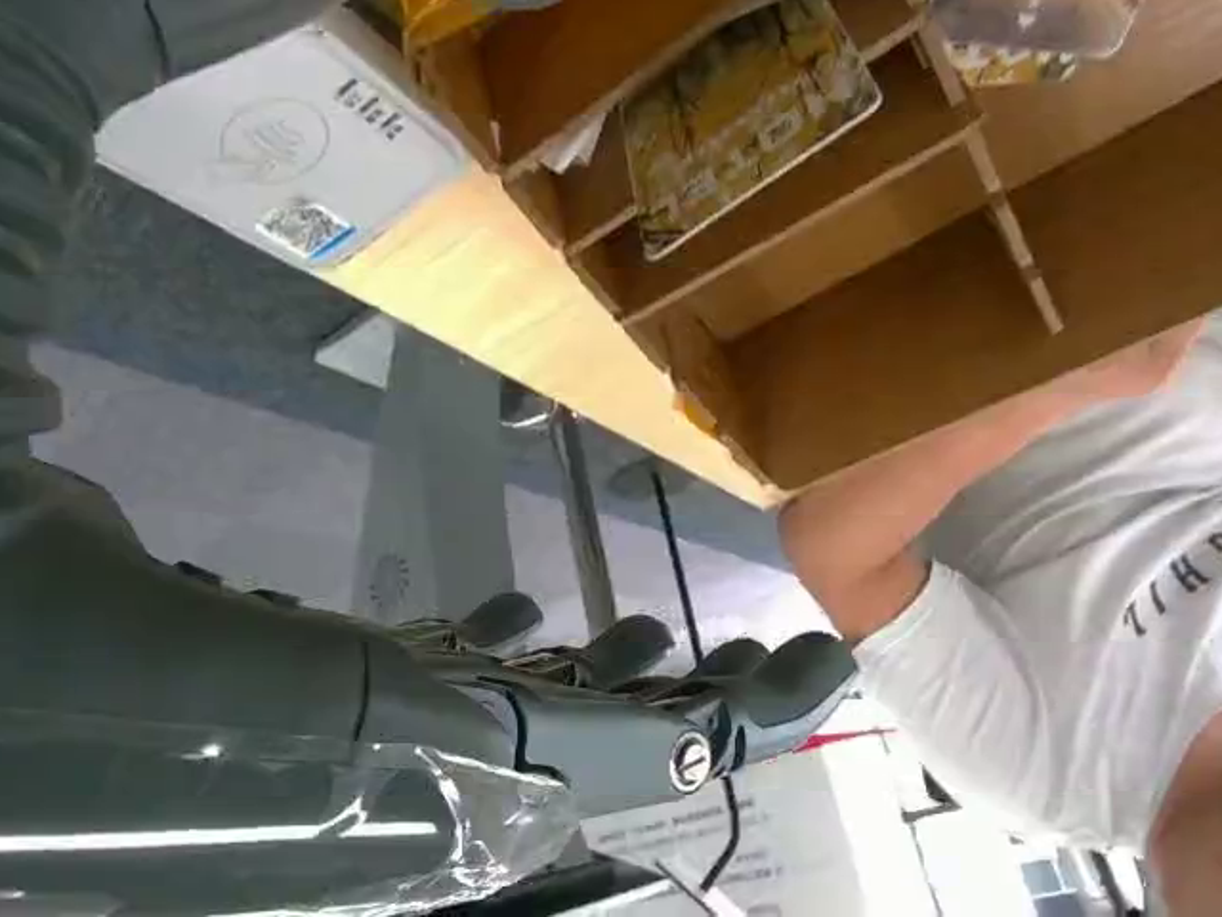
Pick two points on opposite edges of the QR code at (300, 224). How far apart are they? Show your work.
Physical span: about 2.3 cm
Edges: (276, 210), (338, 247)
Span in pixels = sqrt((338 - 276)^2 + (247 - 210)^2) = 72 px
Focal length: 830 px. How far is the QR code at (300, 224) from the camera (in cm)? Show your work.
Distance = focal length * physical span / span in pixels = 830 * 2.3 / 72 = 26.5 cm
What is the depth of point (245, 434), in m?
1.84
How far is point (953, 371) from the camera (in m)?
0.24
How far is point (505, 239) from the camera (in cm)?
33.8
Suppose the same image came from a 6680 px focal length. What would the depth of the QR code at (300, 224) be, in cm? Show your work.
Distance = focal length * physical span / span in pixels = 6680 * 2.3 / 72 = 213.4 cm
